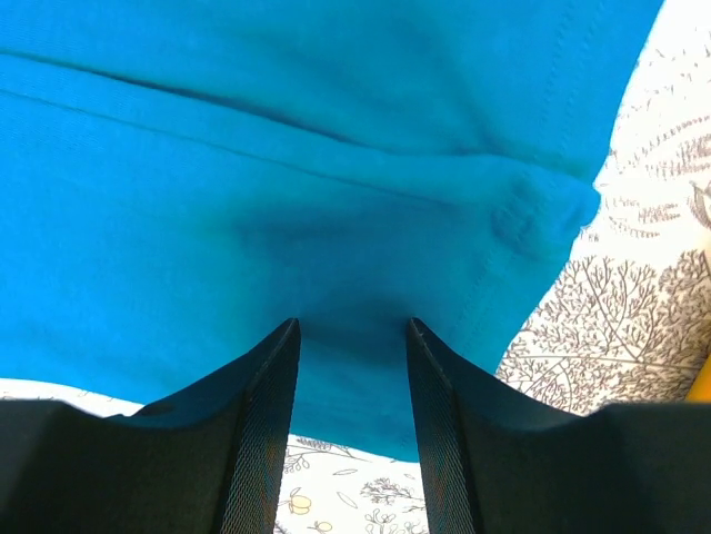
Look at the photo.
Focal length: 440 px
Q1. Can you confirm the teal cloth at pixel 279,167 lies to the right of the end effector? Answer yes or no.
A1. No.

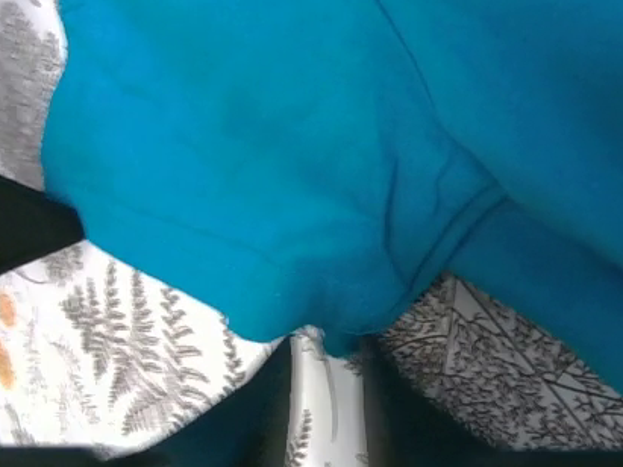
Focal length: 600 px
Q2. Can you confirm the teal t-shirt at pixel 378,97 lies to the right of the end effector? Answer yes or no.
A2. Yes.

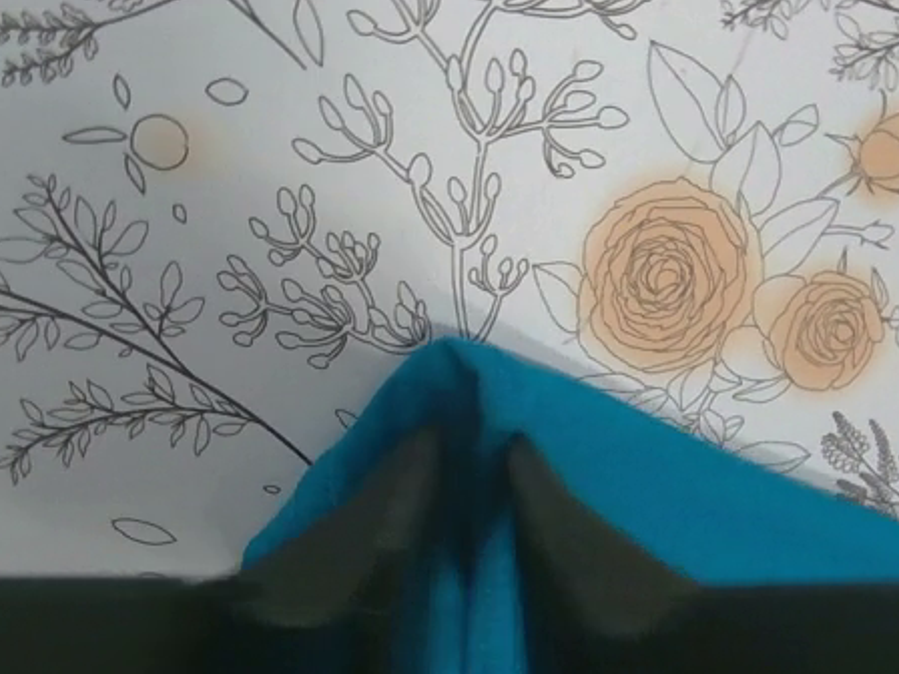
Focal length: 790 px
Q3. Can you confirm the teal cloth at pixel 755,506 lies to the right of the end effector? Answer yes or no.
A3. Yes.

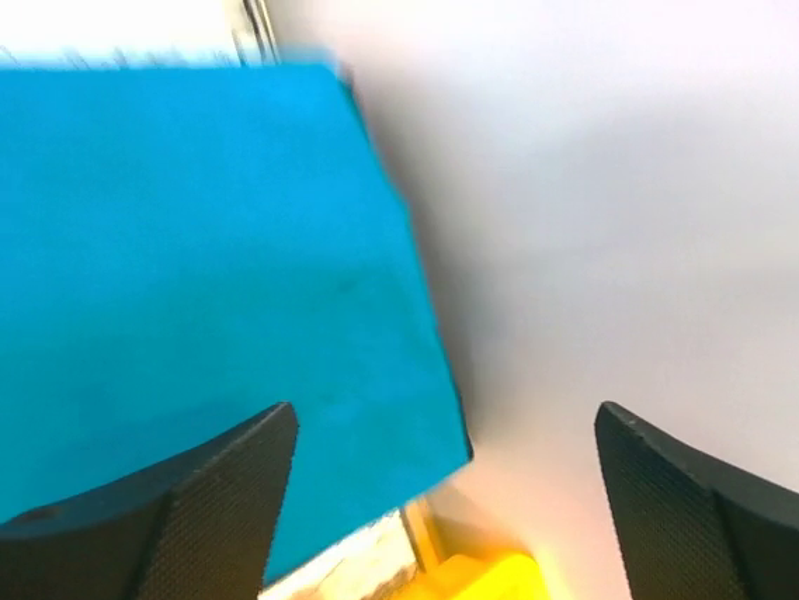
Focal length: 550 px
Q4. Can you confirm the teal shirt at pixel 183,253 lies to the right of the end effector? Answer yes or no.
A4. No.

